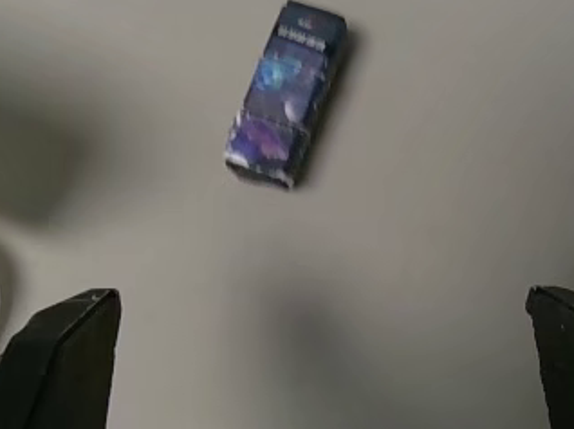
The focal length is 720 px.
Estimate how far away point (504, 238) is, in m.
0.165
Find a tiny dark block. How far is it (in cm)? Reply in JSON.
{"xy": [289, 91], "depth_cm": 16.3}
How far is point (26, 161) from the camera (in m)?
0.188
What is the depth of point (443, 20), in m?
0.170
